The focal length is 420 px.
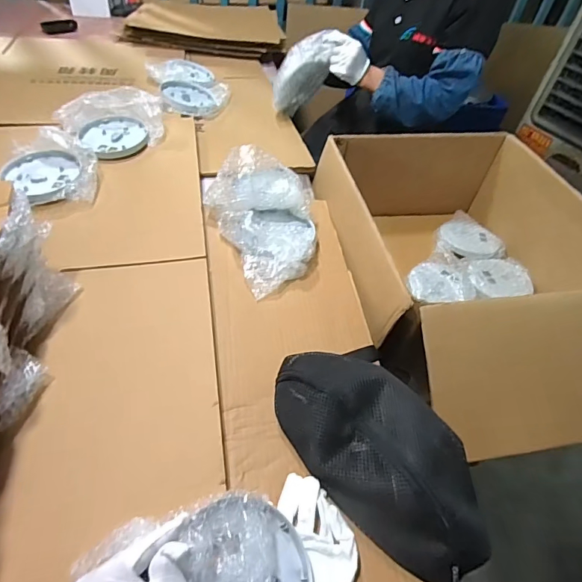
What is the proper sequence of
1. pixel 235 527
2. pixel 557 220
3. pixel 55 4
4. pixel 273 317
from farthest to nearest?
pixel 55 4
pixel 557 220
pixel 273 317
pixel 235 527

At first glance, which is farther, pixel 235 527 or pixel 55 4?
pixel 55 4

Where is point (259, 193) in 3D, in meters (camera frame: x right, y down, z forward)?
(-0.055, -0.167, 0.714)

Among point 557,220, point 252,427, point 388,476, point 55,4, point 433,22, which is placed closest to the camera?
point 388,476

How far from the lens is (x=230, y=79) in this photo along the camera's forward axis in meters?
1.249

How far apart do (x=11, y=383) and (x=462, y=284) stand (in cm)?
79.0

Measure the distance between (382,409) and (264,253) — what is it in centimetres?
29.8

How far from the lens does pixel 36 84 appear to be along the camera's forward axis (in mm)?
961

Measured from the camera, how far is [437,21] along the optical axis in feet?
3.018

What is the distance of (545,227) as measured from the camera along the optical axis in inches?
33.95

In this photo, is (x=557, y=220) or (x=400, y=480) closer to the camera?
(x=400, y=480)

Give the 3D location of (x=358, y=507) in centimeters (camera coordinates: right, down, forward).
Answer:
(6.9, 22.4, 44.0)

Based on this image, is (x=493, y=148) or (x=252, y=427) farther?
(x=493, y=148)

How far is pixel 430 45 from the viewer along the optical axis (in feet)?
3.122

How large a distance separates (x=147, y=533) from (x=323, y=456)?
18.6cm

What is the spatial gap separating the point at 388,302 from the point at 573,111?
1.398 meters

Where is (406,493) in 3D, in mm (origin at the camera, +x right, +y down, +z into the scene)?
(111, 196, 414)

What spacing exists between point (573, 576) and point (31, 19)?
6.833ft

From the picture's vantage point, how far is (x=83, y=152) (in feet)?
2.395

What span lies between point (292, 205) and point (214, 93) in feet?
1.619

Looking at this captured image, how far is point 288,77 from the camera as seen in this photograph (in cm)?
95.1

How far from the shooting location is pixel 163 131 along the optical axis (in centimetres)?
83.6

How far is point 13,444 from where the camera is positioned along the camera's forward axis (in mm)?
435
